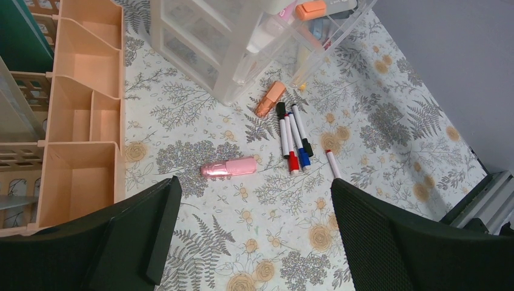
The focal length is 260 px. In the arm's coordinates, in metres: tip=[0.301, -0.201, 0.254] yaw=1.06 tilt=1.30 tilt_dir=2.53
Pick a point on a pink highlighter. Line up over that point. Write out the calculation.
Pink highlighter: at (241, 166)
Spot straight below the gripper: (197, 228)
Error right in the image: about 0.056 m
Error up in the image: about 0.092 m
Image right, in the arm's axes = (cos(yaw), sin(yaw)) = (cos(1.06), sin(1.06)) = (0.489, 0.872)
Image up, in the arm's axes = (-sin(yaw), cos(yaw)) = (-0.872, 0.489)
Move = error right * image right + error up * image up = 0.056 * (0.489, 0.872) + 0.092 * (-0.872, 0.489) = (-0.053, 0.094) m
Target = tip + move = (0.301, -0.201) + (-0.053, 0.094) = (0.248, -0.107) m
Distance to move = sqrt((-0.053)^2 + 0.094^2) = 0.108 m
Lined up to begin with (within 0.02 m)? 0.108 >= 0.02, so no
